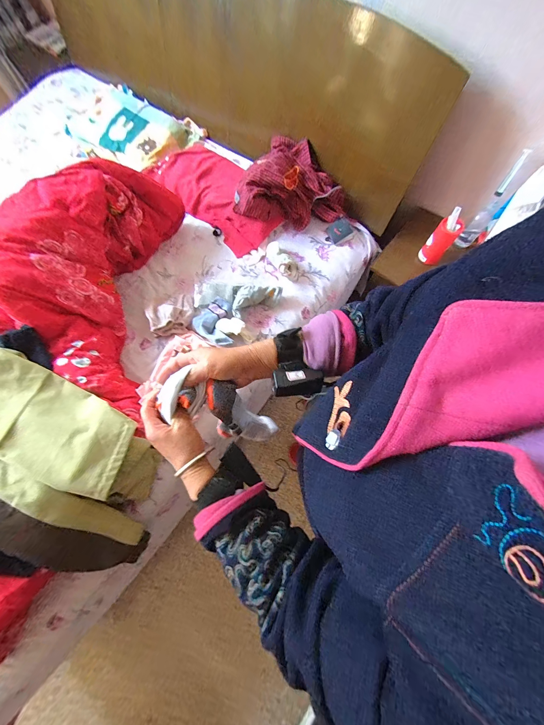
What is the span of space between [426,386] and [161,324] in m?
0.787

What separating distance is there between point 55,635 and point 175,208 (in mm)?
1271

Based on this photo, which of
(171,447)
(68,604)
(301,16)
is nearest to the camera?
(171,447)

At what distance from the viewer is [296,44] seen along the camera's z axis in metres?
0.953

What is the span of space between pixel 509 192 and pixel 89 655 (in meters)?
2.161

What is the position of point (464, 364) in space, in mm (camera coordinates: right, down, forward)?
(110, 1, 150)

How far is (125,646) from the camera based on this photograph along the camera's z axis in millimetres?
1007

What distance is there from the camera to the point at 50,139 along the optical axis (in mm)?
1094

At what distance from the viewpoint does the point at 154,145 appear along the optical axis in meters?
1.019

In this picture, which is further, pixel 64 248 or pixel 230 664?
pixel 230 664

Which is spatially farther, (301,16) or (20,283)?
(301,16)

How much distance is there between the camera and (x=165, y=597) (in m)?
1.057

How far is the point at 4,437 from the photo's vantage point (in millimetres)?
601

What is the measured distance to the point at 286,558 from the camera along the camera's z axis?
293 millimetres

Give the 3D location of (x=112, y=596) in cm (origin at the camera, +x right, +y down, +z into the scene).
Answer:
(-45.2, 66.3, 74.2)

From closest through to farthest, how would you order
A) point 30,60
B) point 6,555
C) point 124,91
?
1. point 6,555
2. point 124,91
3. point 30,60

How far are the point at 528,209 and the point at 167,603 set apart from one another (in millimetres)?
1760

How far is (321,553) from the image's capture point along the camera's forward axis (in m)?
0.285

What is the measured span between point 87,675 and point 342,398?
152.4cm

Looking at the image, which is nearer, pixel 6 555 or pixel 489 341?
pixel 489 341

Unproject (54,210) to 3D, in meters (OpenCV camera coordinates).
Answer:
(-0.579, -0.403, 0.697)

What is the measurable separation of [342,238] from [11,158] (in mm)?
1379

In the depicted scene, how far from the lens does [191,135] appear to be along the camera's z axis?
1.063 metres
